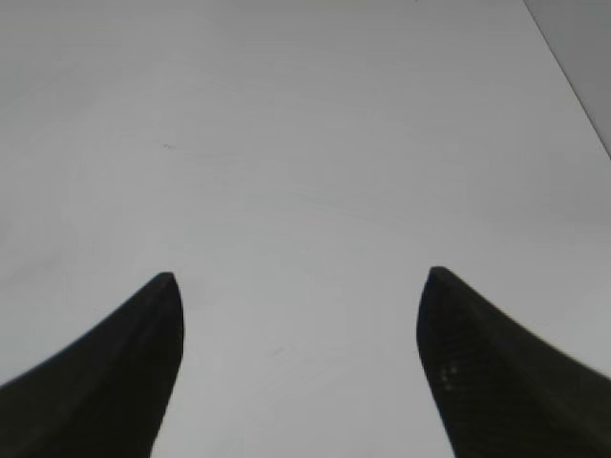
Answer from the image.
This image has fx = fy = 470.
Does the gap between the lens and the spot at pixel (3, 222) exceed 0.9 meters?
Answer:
Nope
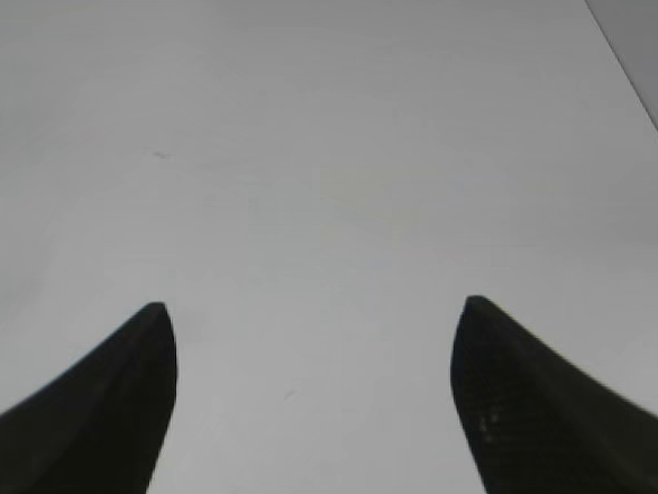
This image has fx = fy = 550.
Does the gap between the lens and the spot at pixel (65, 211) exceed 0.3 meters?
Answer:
Yep
